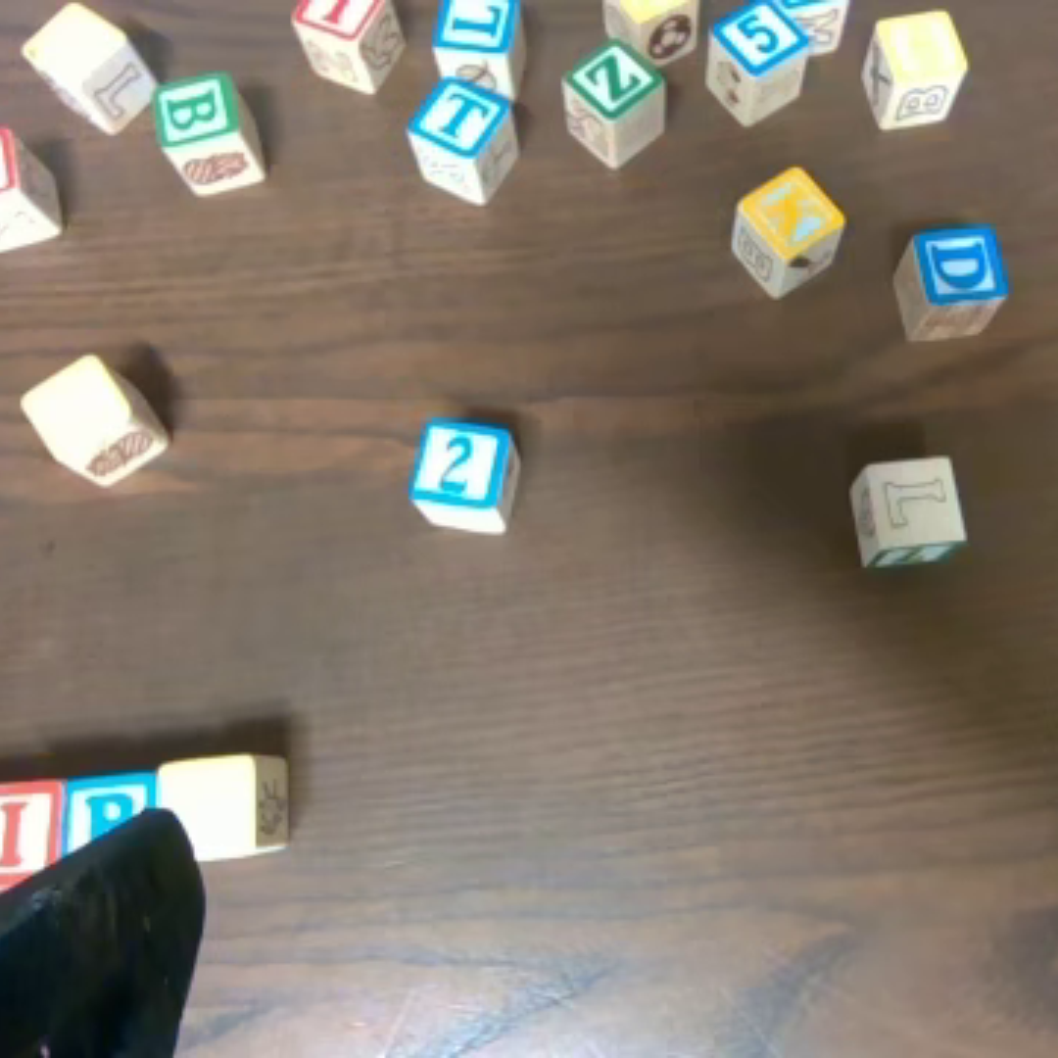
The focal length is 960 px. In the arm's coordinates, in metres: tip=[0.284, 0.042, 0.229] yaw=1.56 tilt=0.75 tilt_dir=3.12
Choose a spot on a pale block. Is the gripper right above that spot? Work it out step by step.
Pale block: at (218, 792)
Spot straight below the gripper: (653, 853)
Offset right in the picture ≈ -0.135 m
Offset up in the picture ≈ 0.018 m
Picture right, in the arm's axes = (cos(yaw), sin(yaw)) = (cos(1.56), sin(1.56)) = (0.011, 1.000)
Picture up, in the arm's axes = (-sin(yaw), cos(yaw)) = (-1.000, 0.011)
Move = offset right * picture right + offset up * picture up = -0.135 * (0.011, 1.000) + 0.018 * (-1.000, 0.011) = (-0.019, -0.135) m
Goal = tip + move = (0.284, 0.042) + (-0.019, -0.135) = (0.265, -0.093) m
Length of the move = sqrt((-0.019)^2 + (-0.135)^2) = 0.136 m
Lined up (within 0.02 m)? 0.136 >= 0.02, so no
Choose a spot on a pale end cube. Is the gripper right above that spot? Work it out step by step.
Pale end cube: at (906, 501)
Spot straight below the gripper: (653, 853)
Offset right in the picture ≈ 0.085 m
Offset up in the picture ≈ 0.114 m
Picture right, in the arm's axes = (cos(yaw), sin(yaw)) = (cos(1.56), sin(1.56)) = (0.011, 1.000)
Picture up, in the arm's axes = (-sin(yaw), cos(yaw)) = (-1.000, 0.011)
Move = offset right * picture right + offset up * picture up = 0.085 * (0.011, 1.000) + 0.114 * (-1.000, 0.011) = (-0.113, 0.086) m
Goal = tip + move = (0.284, 0.042) + (-0.113, 0.086) = (0.171, 0.128) m
Length of the move = sqrt((-0.113)^2 + 0.086^2) = 0.142 m
Lined up (within 0.02 m)? 0.142 >= 0.02, so no
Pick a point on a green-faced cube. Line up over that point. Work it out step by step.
Green-faced cube: at (612, 86)
Spot straight below the gripper: (653, 853)
Offset right in the picture ≈ -0.018 m
Offset up in the picture ≈ 0.281 m
Picture right, in the arm's axes = (cos(yaw), sin(yaw)) = (cos(1.56), sin(1.56)) = (0.011, 1.000)
Picture up, in the arm's axes = (-sin(yaw), cos(yaw)) = (-1.000, 0.011)
Move = offset right * picture right + offset up * picture up = -0.018 * (0.011, 1.000) + 0.281 * (-1.000, 0.011) = (-0.281, -0.015) m
Goal = tip + move = (0.284, 0.042) + (-0.281, -0.015) = (0.003, 0.027) m
Length of the move = sqrt((-0.281)^2 + (-0.015)^2) = 0.281 m
Already lined up (within 0.02 m)? 0.281 >= 0.02, so no
